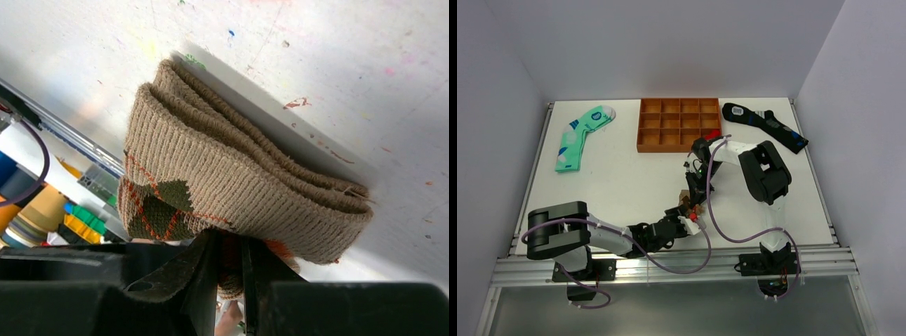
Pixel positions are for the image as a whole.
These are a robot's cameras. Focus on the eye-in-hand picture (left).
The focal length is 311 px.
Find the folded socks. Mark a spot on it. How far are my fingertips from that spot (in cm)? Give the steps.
Where the fingertips would meet: at (231, 225), depth ≈ 14.9 cm
Folded socks: at (236, 185), depth ≈ 8.7 cm
Ahead = object depth - fingertip depth = 8.7 - 14.9 = -6.2 cm
Right of the fingertips ≈ 0.4 cm
Down from the fingertips ≈ -1.9 cm
Straight-line distance = √(ahead² + right² + down²) = √((-6.2)² + 0.4² + (-1.9)²) = 6.5 cm
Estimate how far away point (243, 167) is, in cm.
8.3
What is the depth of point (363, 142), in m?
0.070
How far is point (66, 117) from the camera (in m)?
0.263
